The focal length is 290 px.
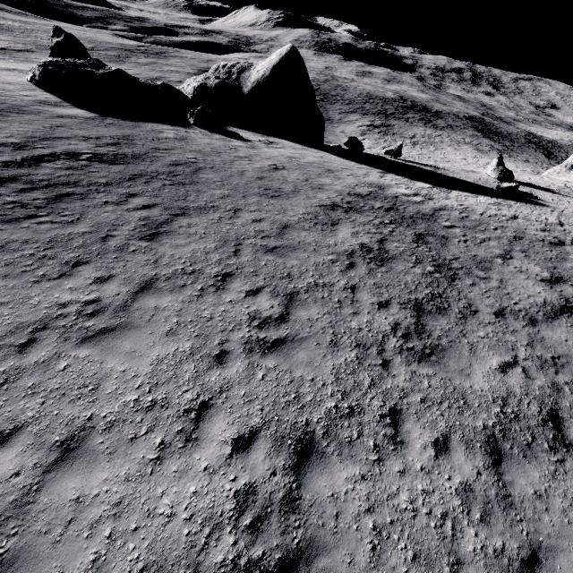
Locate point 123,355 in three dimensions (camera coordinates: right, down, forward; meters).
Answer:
(-3.62, 1.54, 6.35)

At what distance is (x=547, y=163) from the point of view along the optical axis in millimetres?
55594

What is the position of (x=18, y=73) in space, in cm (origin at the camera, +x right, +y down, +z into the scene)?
(-2442, -1937, 2609)

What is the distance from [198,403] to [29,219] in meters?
8.49

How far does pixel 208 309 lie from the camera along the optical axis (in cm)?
774

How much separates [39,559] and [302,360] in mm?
5249

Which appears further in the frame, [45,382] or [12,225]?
[12,225]

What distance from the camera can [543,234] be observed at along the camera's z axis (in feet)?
50.4

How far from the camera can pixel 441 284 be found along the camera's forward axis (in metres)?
10.4

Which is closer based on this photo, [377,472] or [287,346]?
[377,472]

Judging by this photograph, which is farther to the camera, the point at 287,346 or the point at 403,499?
the point at 287,346

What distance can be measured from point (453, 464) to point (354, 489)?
2.23 metres

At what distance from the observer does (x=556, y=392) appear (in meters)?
7.55

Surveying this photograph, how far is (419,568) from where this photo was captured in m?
4.50

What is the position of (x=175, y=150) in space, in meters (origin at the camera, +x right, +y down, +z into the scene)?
(-5.83, -7.16, 15.12)

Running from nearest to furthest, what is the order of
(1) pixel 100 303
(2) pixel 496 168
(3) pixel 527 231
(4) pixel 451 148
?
1. (1) pixel 100 303
2. (3) pixel 527 231
3. (2) pixel 496 168
4. (4) pixel 451 148

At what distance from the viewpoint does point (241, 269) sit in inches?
361

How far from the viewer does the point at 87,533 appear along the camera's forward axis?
4195 mm

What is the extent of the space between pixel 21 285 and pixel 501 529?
457 inches

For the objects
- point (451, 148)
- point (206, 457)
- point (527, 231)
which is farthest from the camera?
point (451, 148)

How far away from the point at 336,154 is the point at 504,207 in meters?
12.0

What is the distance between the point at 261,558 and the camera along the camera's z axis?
4297 millimetres

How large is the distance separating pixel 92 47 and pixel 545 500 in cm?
8114
